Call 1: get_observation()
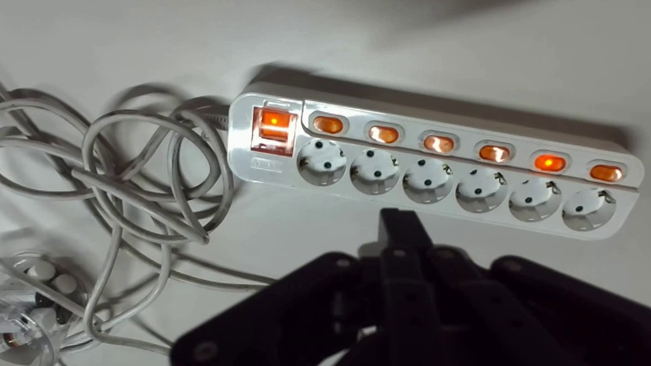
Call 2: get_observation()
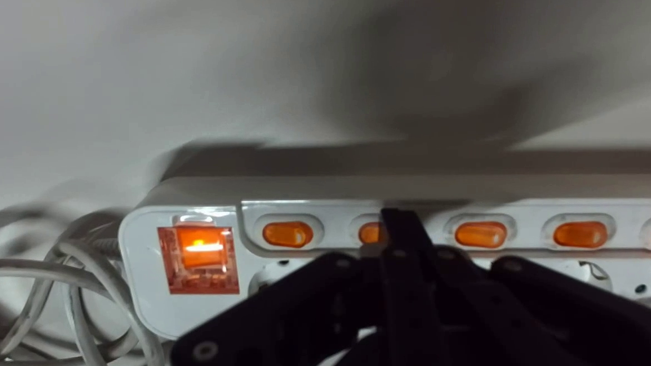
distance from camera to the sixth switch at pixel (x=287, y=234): 0.179m
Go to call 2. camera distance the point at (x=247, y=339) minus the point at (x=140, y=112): -0.108m
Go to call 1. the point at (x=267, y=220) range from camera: 0.390m
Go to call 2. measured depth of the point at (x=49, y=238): 0.226m
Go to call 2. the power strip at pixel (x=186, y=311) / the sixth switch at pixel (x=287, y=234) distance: 0.065m
